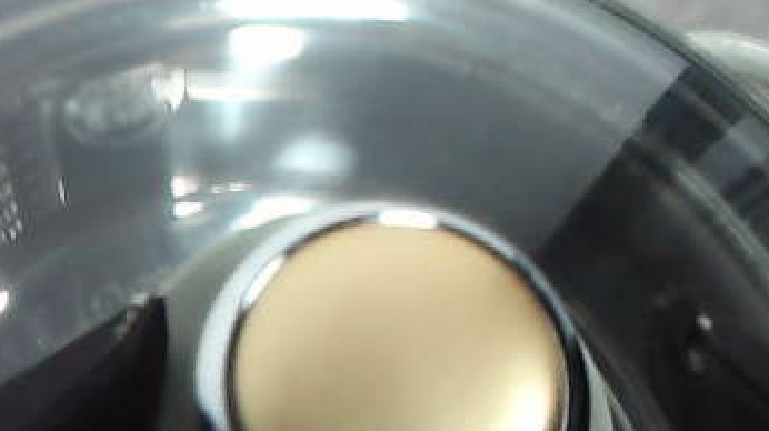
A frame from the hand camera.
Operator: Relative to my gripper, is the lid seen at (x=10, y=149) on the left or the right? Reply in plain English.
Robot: Left for the lid seen at (x=10, y=149).
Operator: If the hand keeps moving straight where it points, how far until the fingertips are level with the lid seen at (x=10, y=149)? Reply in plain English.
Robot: I'd say 0.065 metres.
